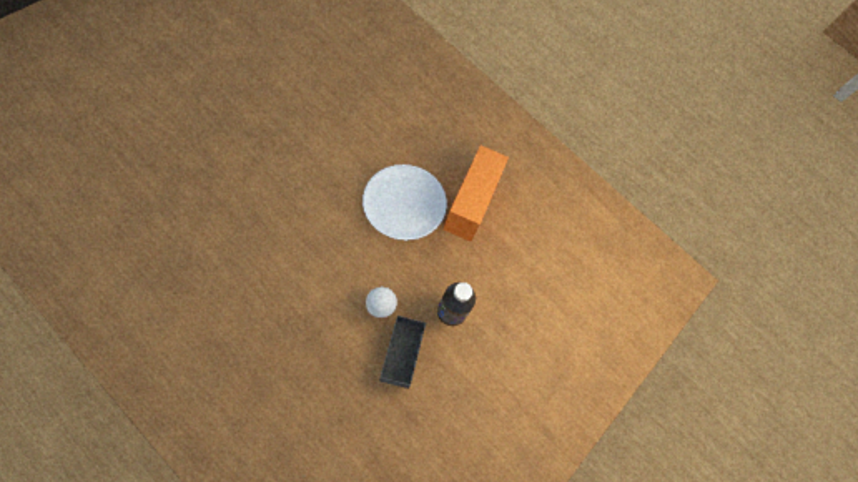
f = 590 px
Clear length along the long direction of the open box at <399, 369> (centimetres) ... 11.3
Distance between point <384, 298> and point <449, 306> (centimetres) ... 12.3
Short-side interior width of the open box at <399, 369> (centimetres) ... 5.2
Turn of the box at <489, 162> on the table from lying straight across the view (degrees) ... 67
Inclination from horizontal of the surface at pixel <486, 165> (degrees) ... 0
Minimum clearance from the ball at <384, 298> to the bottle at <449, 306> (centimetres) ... 8.0
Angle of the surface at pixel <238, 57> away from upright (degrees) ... 90
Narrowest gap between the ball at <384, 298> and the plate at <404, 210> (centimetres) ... 11.0
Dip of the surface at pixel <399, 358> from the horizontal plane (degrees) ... 0
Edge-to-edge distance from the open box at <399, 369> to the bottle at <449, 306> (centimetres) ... 3.4
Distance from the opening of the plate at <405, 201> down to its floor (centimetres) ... 1.1
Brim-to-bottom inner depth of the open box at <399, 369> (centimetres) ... 3.6
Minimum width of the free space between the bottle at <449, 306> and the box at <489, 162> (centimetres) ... 12.3
